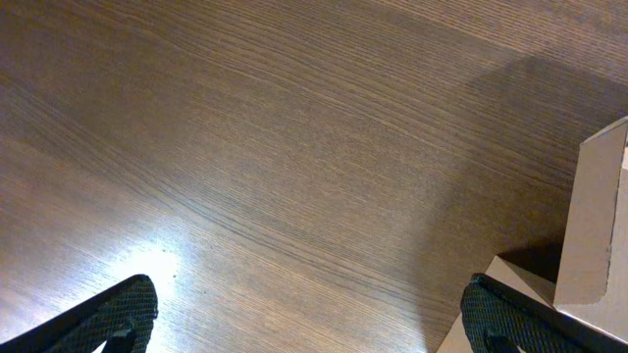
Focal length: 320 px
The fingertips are 9.1 in off the table.
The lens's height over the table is 12.6 in.
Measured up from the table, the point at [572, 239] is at 3.4 in.
